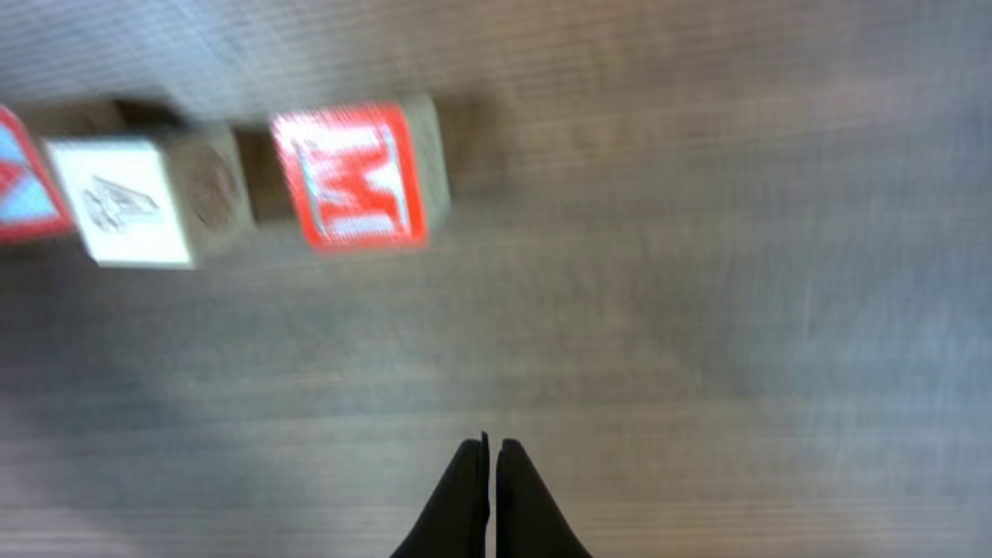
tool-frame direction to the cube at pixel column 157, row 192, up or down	up
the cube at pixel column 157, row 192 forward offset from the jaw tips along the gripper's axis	43 millimeters
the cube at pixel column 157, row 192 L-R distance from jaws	79 millimeters left
